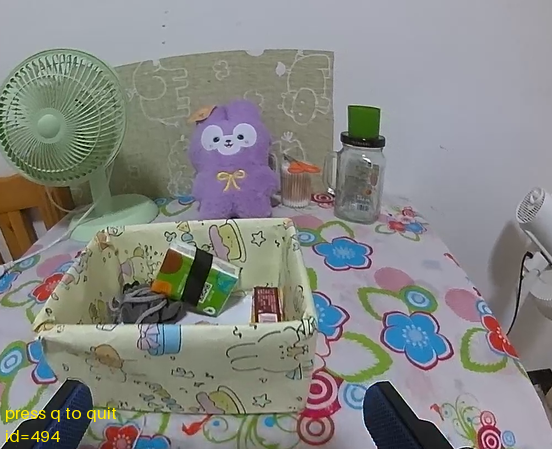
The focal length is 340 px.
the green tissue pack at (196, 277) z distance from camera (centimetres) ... 30.7
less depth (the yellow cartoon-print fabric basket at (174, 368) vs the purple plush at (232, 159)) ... yellow cartoon-print fabric basket
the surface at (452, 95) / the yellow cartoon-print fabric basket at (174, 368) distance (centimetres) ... 68.8
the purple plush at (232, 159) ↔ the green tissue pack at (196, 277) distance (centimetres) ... 27.3
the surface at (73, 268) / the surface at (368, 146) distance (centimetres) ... 42.7
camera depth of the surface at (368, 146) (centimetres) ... 49.7
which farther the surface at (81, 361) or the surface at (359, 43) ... surface at (359, 43)
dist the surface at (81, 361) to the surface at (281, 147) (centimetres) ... 53.1
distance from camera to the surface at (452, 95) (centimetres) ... 59.2
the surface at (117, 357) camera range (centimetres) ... 18.6
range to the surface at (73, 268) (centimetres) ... 25.0
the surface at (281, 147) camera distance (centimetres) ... 64.4
